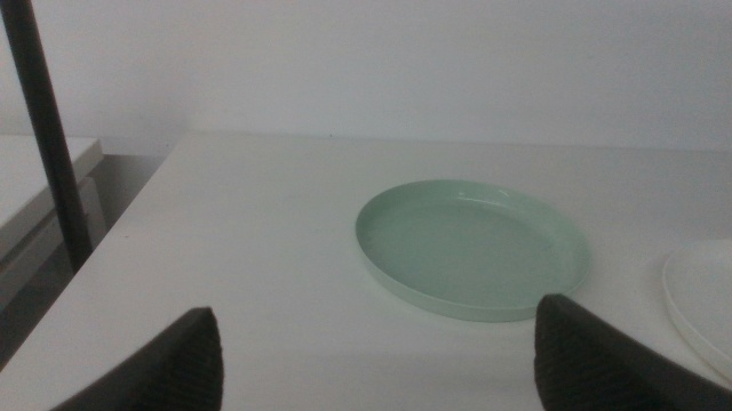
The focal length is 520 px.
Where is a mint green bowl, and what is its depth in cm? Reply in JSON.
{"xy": [474, 246], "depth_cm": 43.0}
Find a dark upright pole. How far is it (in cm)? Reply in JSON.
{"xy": [52, 136], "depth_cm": 37.5}
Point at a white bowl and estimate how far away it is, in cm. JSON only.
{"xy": [700, 303], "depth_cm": 37.7}
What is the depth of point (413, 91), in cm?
59.9
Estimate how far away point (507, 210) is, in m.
0.48
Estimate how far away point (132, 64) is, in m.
0.58
